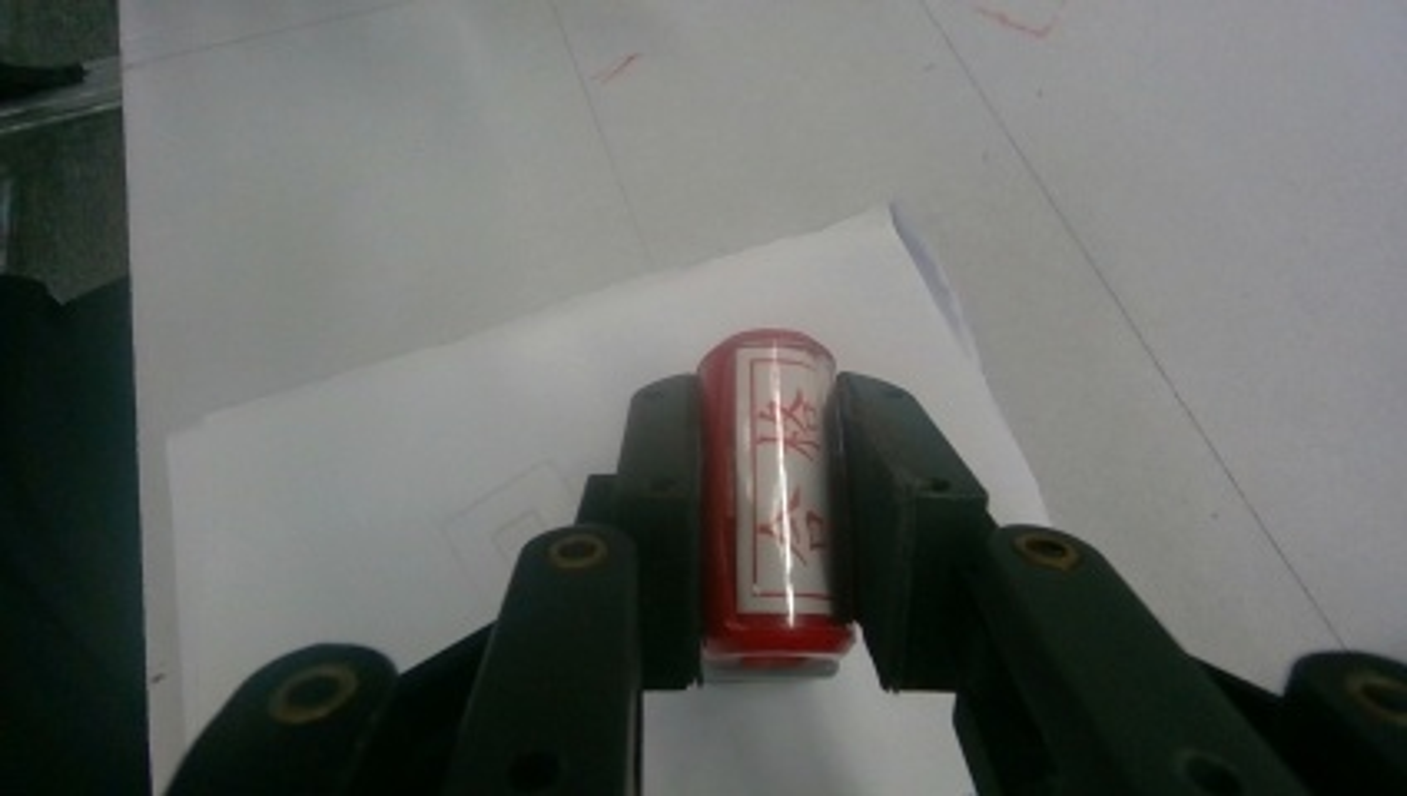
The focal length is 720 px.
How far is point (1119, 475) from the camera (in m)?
0.139
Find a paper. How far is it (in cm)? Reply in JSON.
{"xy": [370, 489], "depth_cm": 13.3}
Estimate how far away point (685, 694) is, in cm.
12.0
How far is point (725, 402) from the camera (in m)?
0.100
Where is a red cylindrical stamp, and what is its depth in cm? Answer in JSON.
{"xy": [774, 618], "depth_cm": 8.6}
